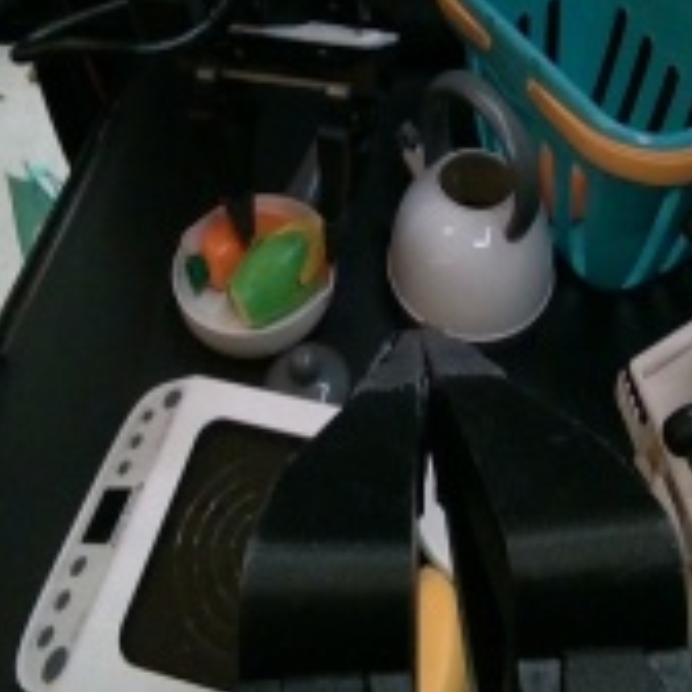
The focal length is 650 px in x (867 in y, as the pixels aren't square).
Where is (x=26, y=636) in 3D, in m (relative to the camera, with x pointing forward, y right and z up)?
(0.330, -0.153, -0.104)

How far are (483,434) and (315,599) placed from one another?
35 millimetres

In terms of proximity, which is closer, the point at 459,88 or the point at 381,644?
the point at 381,644

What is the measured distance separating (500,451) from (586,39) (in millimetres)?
526

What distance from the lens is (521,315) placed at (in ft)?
1.38

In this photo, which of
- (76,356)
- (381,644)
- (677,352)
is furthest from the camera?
(76,356)

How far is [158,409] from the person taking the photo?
1.285ft

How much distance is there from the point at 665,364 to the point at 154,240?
1.277 feet

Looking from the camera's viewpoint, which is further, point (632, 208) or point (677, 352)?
point (632, 208)

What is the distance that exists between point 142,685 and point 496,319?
0.834 feet

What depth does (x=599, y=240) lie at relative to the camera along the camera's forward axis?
0.41 m

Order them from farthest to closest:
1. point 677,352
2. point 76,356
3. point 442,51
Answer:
point 442,51
point 76,356
point 677,352

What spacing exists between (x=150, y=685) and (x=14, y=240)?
1.61 metres

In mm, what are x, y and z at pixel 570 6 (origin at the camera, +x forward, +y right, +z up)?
(528, 193, 219)

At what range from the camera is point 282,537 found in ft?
0.26

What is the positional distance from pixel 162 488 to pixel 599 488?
1.008 feet

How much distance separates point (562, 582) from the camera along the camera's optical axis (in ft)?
0.23

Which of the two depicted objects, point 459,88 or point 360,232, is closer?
point 459,88

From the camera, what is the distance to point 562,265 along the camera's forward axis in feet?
1.54

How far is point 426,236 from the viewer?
16.68 inches

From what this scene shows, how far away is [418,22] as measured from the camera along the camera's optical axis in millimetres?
644

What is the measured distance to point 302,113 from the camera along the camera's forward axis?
0.62 meters

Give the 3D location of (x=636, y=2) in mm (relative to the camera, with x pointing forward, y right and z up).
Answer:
(498, 237, 210)
